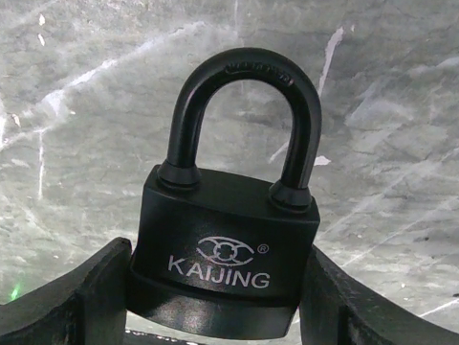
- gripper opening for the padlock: 5.3 cm
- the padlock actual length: 7.9 cm
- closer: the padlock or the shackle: the padlock
